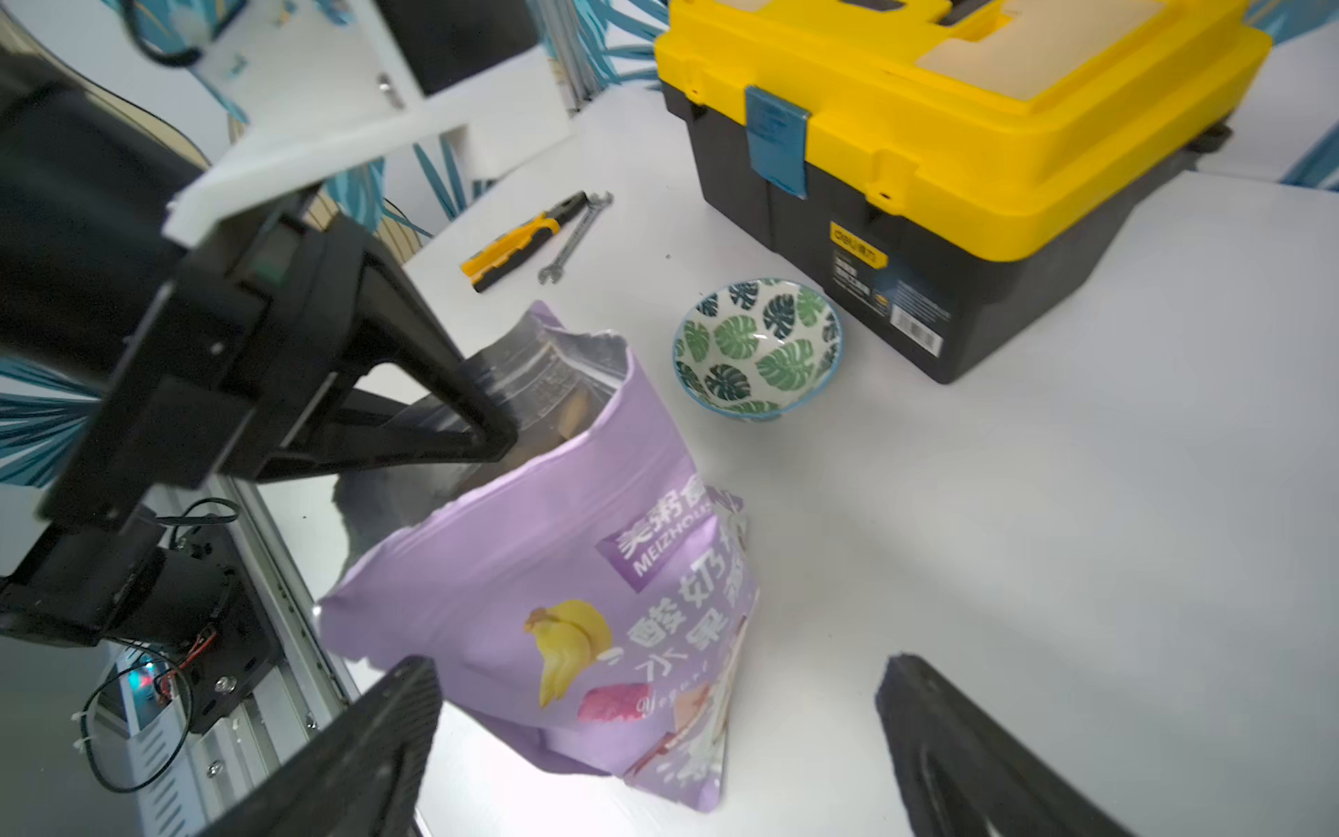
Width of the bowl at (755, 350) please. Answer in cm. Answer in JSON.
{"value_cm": 12.3}

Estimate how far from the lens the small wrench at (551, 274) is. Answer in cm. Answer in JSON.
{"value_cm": 53.7}

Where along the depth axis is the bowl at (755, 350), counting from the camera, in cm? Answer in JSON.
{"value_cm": 39.8}

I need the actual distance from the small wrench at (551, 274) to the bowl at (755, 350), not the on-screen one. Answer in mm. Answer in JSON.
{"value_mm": 265}

